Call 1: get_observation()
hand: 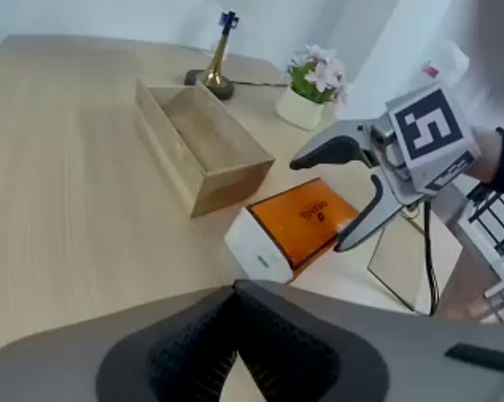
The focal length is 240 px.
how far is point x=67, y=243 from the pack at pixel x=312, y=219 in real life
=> I get 25.2 cm.
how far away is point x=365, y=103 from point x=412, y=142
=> It's about 99.7 cm.
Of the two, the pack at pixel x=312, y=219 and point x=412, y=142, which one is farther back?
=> The more distant is the pack at pixel x=312, y=219.
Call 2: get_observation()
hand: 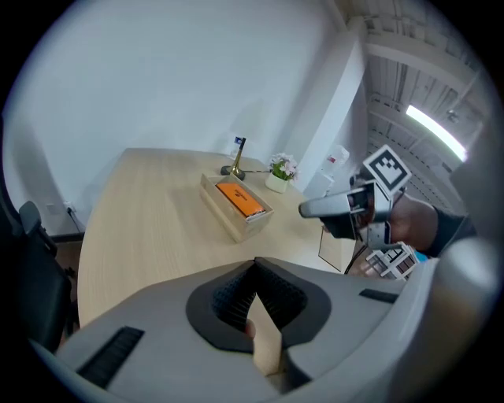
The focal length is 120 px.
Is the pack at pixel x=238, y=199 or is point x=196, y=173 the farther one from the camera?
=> Point x=196, y=173 is farther.
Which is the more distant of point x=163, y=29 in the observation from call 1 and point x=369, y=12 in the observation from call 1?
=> Point x=369, y=12 in the observation from call 1, I'd say.
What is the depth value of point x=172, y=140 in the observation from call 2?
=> Roughly 51.1 cm.
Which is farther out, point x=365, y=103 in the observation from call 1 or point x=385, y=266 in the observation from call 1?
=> I'd go with point x=365, y=103 in the observation from call 1.
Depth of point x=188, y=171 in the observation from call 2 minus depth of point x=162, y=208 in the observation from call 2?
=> Looks like 17.8 cm.
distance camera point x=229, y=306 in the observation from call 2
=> Around 6.4 cm.
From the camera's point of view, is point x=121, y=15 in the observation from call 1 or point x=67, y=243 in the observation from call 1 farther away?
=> Point x=121, y=15 in the observation from call 1 is the more distant one.
